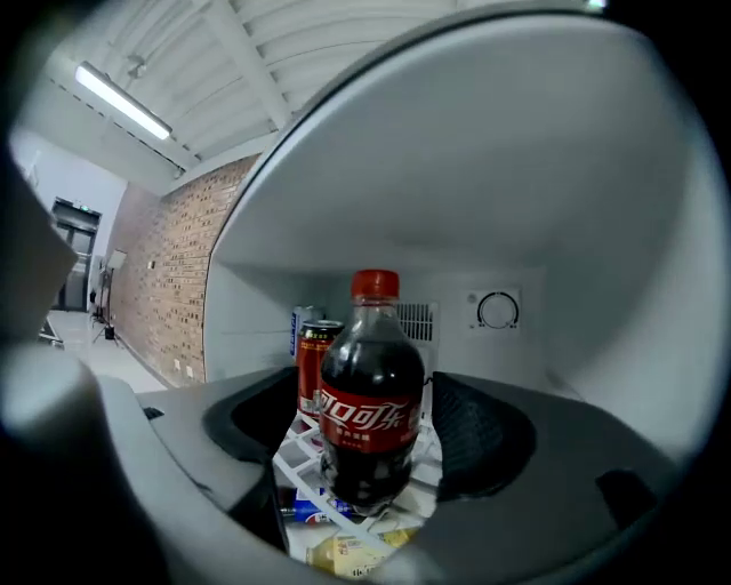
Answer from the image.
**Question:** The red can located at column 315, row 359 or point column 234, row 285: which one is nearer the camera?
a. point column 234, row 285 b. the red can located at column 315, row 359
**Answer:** b

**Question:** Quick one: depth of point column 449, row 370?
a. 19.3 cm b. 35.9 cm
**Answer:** a

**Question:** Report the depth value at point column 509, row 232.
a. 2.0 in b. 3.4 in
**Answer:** b

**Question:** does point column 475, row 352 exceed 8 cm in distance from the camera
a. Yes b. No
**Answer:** a

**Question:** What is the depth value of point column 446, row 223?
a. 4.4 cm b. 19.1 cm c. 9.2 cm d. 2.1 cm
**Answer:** c

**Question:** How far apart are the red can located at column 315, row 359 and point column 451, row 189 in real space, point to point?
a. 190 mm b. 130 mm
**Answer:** a

